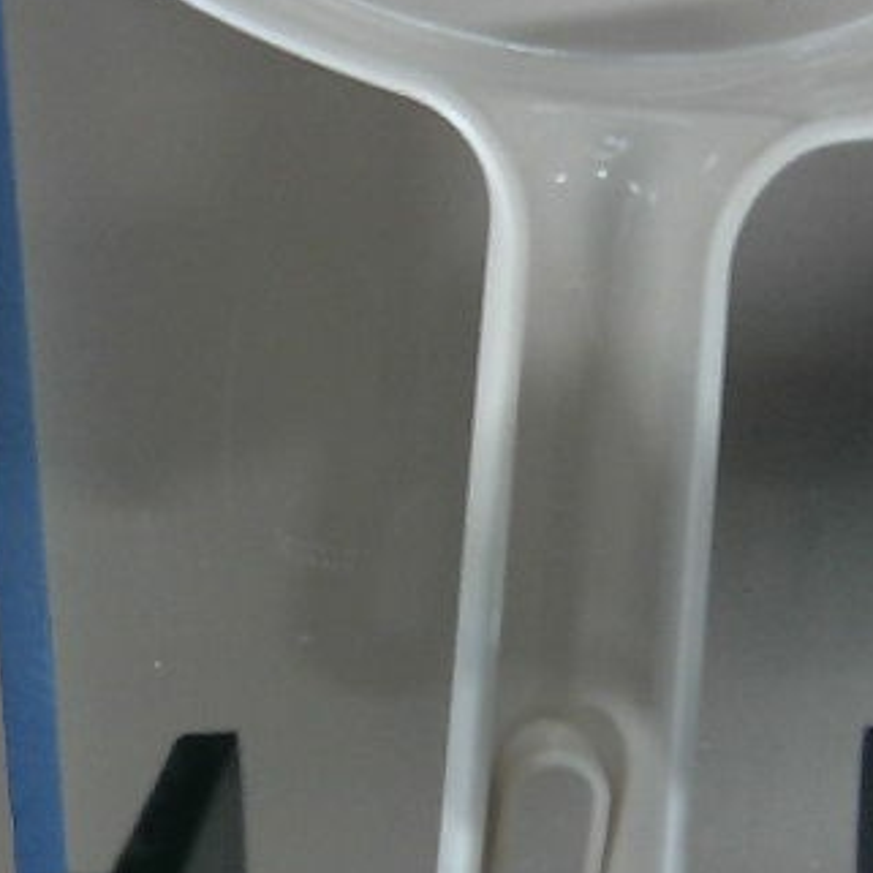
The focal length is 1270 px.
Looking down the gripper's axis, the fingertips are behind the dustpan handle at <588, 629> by 2 inches.
